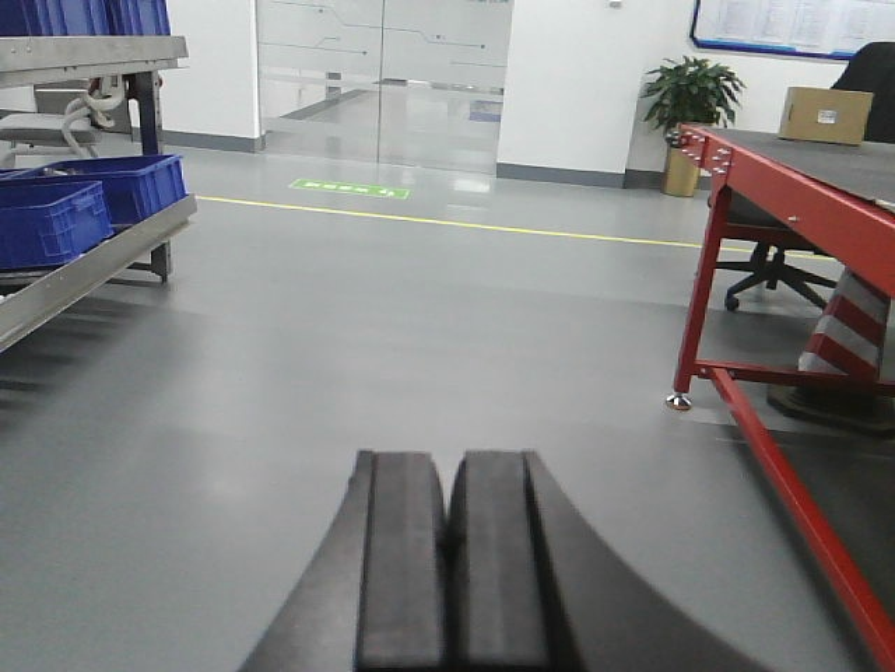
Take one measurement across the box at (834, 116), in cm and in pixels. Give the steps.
Actual size ≈ 24.5 cm
Edges: (784, 112), (866, 119)
Size in the image = √((866 − 784)² + (119 − 112)²) = 82 px
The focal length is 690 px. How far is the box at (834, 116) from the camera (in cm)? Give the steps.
Depth = focal length × actual size ÷ size in the image = 690 × 24.5 ÷ 82 = 206.2 cm
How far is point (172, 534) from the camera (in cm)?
144.2
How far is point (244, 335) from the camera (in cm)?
236.8
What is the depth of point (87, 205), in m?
1.99
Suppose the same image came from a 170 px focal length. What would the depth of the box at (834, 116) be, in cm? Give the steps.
Depth = focal length × actual size ÷ size in the image = 170 × 24.5 ÷ 82 = 50.8 cm
